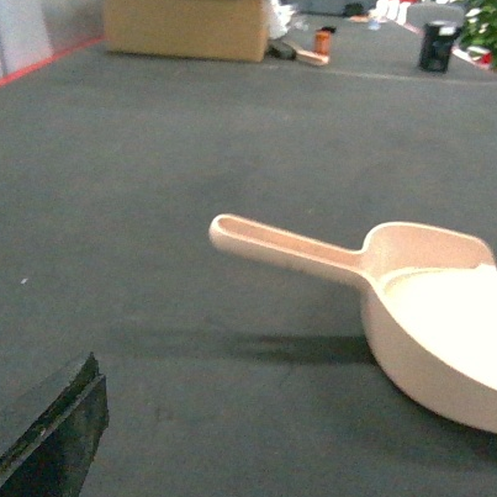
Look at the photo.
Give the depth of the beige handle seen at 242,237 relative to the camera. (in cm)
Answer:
Looks like 37.5 cm.
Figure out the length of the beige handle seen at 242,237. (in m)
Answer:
About 0.121 m, I think.
